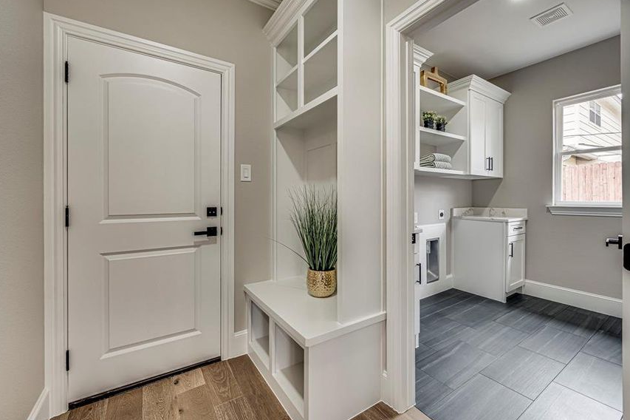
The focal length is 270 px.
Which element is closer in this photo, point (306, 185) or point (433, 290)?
point (306, 185)

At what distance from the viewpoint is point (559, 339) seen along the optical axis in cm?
220

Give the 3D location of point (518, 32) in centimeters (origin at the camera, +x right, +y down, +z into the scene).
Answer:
(193, -167, 252)

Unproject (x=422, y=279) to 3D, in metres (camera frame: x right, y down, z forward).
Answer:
(1.19, 0.77, 3.02)

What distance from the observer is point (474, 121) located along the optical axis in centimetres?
296

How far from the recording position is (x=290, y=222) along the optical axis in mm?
2101

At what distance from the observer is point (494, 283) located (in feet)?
9.74

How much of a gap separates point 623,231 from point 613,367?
1733 millimetres

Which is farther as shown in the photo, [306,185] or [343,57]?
[306,185]

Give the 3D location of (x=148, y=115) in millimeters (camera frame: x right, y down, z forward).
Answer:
(-985, -561, 1603)

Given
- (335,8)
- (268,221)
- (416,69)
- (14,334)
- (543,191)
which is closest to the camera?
(14,334)

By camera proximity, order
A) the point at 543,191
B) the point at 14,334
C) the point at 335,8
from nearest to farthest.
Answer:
1. the point at 14,334
2. the point at 335,8
3. the point at 543,191

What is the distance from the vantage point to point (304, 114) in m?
1.70

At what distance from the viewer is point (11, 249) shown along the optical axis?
3.56 feet

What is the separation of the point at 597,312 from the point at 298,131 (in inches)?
134

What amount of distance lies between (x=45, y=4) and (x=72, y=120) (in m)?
0.58

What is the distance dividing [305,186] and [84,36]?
156 centimetres

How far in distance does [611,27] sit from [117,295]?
446cm

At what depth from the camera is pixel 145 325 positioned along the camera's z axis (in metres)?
1.63

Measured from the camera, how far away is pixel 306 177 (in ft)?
7.15

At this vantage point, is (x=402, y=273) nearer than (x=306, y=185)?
Yes

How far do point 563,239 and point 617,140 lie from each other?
108 cm

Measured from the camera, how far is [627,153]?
80 centimetres
